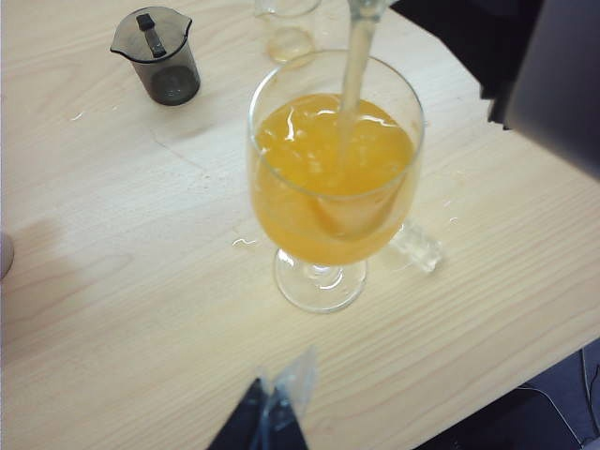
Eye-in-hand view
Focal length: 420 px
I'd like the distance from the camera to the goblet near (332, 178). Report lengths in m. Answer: The goblet near (332, 178) sits about 0.178 m away.
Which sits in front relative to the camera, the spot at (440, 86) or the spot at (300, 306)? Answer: The spot at (300, 306) is closest.
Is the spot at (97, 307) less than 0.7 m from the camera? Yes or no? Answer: Yes.
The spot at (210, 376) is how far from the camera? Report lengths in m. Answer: It's roughly 0.311 m from the lens.
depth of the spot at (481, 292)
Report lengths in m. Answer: It's 0.333 m away.
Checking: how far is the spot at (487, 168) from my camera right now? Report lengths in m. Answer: Its depth is about 0.371 m.
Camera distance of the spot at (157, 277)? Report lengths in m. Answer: The camera is 0.337 m from the spot at (157, 277).
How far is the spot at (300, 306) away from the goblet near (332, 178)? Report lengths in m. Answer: Best guess: 0.172 m.
